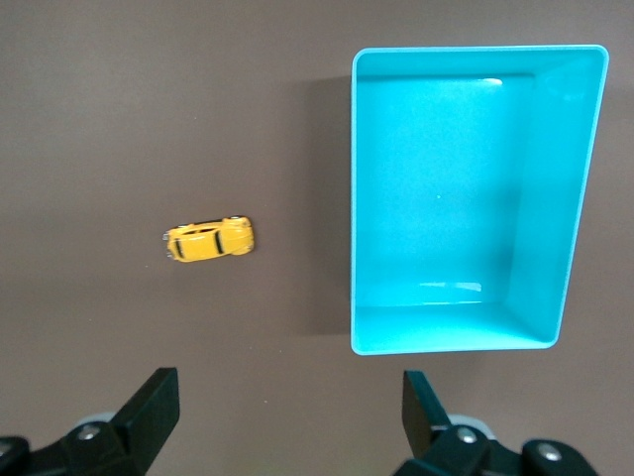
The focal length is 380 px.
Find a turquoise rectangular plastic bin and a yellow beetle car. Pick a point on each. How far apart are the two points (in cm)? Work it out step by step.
Turquoise rectangular plastic bin: pixel (474, 138), depth ≈ 46.9 cm
Yellow beetle car: pixel (203, 240), depth ≈ 45.1 cm
Gap in the image plane ≈ 35.0 cm
Depth gap = 46.9 - 45.1 = 1.8 cm
Total distance = √(gap in the image plane² + depth gap²) = √(35.0² + 1.8²) = 35.0 cm
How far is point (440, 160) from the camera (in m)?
0.476
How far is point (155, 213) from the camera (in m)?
0.485
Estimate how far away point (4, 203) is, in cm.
47.5
